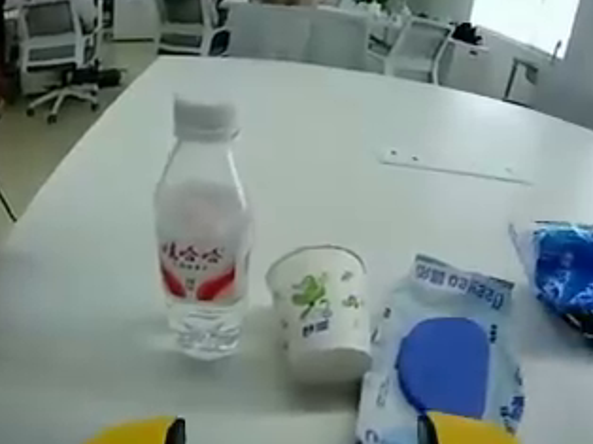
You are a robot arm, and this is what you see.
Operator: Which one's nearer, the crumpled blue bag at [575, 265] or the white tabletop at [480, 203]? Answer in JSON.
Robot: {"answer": "crumpled blue bag"}
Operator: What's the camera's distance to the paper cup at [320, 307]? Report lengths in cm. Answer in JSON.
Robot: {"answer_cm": 24.3}
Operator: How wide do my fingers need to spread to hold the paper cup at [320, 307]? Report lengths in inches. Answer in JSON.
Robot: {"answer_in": 2.4}
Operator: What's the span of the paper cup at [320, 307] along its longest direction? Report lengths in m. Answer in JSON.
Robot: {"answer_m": 0.092}
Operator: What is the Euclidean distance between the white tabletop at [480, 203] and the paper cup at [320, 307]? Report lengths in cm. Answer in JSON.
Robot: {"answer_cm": 37.2}
